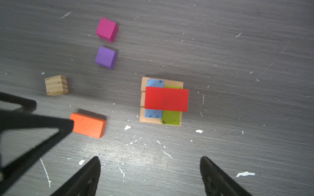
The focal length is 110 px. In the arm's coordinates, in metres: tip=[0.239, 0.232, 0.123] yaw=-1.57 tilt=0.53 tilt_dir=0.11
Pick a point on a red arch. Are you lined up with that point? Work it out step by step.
Red arch: pixel (166, 99)
Going straight down, the gripper lands at: (153, 130)
Offset right in the picture ≈ 0.020 m
Offset up in the picture ≈ 0.053 m
Picture right, in the arm's axes = (cos(yaw), sin(yaw)) = (cos(-1.57), sin(-1.57)) = (0.001, -1.000)
Picture up, in the arm's axes = (-sin(yaw), cos(yaw)) = (1.000, 0.001)
Move = offset right × picture right + offset up × picture up = 0.020 × (0.001, -1.000) + 0.053 × (1.000, 0.001) = (0.053, -0.020) m
Target = tip + move = (0.239, 0.232) + (0.053, -0.020) = (0.292, 0.212) m
Length of the move = √(0.053² + (-0.020)²) = 0.057 m
Lined up (within 0.02 m)? 0.057 ≥ 0.02, so no
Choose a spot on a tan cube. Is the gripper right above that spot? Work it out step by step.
Tan cube: pixel (56, 85)
Going straight down, the gripper lands at: (153, 130)
Offset right in the picture ≈ -0.174 m
Offset up in the picture ≈ 0.080 m
Picture right, in the arm's axes = (cos(yaw), sin(yaw)) = (cos(-1.57), sin(-1.57)) = (0.001, -1.000)
Picture up, in the arm's axes = (-sin(yaw), cos(yaw)) = (1.000, 0.001)
Move = offset right × picture right + offset up × picture up = -0.174 × (0.001, -1.000) + 0.080 × (1.000, 0.001) = (0.080, 0.174) m
Target = tip + move = (0.239, 0.232) + (0.080, 0.174) = (0.319, 0.406) m
Length of the move = √(0.080² + 0.174²) = 0.192 m
Lined up (within 0.02 m)? 0.192 ≥ 0.02, so no
